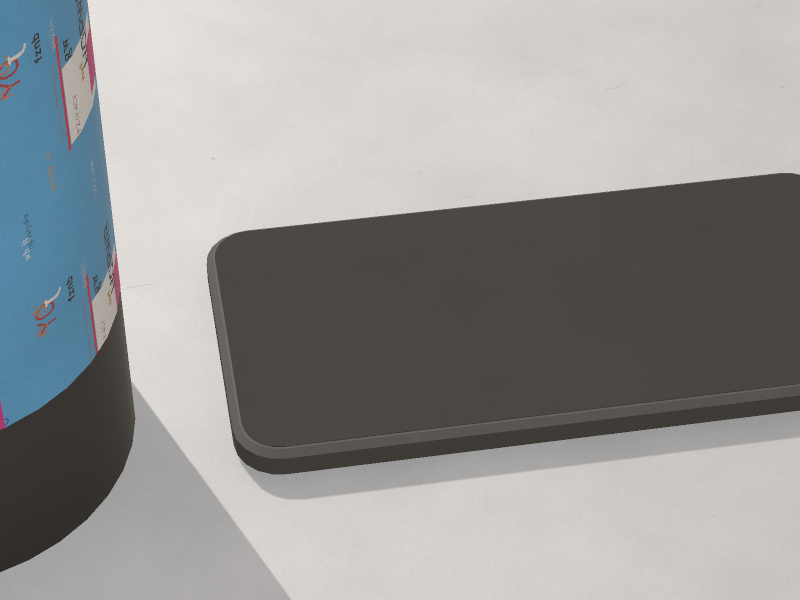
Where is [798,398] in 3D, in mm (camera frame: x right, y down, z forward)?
(88, 22, 447)

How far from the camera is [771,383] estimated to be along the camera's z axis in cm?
44.7

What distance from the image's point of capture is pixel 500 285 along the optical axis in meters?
0.47

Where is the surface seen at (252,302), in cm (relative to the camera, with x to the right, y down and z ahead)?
(-3.4, 0.1, 46.4)

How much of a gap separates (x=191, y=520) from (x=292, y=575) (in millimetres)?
26

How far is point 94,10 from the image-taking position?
22.04 inches

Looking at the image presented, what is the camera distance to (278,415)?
438 millimetres

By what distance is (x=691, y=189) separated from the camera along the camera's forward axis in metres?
0.49

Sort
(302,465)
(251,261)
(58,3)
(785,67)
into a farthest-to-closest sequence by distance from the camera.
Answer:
(785,67) → (251,261) → (302,465) → (58,3)

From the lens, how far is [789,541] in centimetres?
42.5

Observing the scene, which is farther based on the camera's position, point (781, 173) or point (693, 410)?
point (781, 173)

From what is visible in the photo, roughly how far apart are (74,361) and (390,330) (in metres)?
0.09

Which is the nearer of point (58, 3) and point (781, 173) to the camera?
point (58, 3)

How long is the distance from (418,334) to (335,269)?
0.094 ft

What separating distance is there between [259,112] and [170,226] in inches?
1.92

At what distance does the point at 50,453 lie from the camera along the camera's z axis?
406 millimetres

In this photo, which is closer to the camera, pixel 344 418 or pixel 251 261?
pixel 344 418

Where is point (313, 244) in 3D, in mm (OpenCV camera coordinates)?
(-20, -13, 478)

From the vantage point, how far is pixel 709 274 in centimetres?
47.2

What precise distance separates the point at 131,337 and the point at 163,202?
0.156 ft

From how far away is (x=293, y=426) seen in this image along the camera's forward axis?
0.44 meters

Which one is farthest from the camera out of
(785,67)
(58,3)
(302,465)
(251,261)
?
(785,67)

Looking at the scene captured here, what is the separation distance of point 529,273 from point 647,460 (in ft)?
0.18
